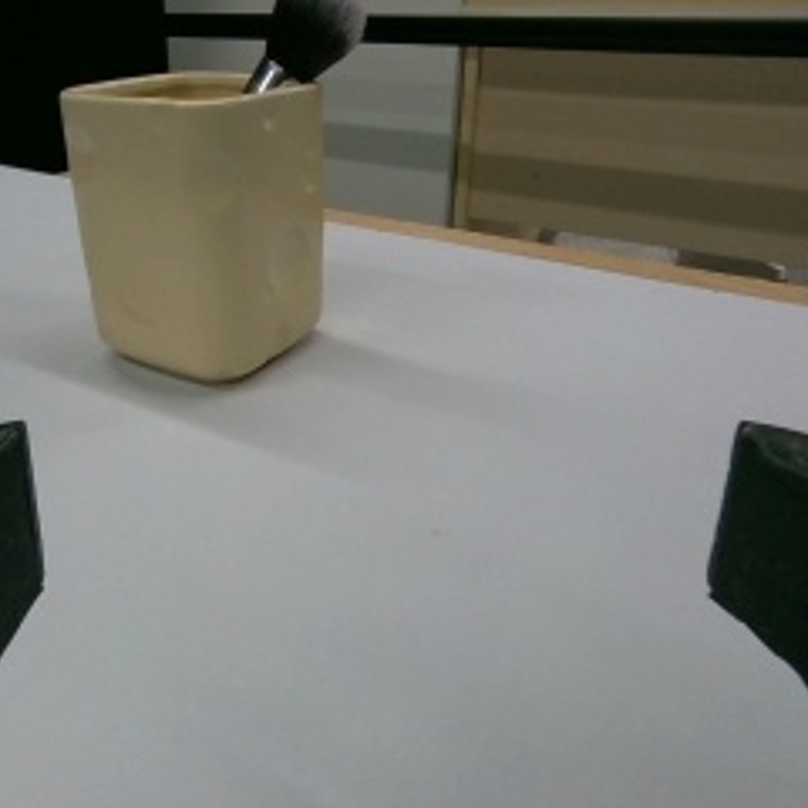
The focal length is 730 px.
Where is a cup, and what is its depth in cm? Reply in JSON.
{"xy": [193, 156], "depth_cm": 24.8}
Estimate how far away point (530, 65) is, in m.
1.340
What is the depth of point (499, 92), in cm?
139.4
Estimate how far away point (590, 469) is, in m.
0.247
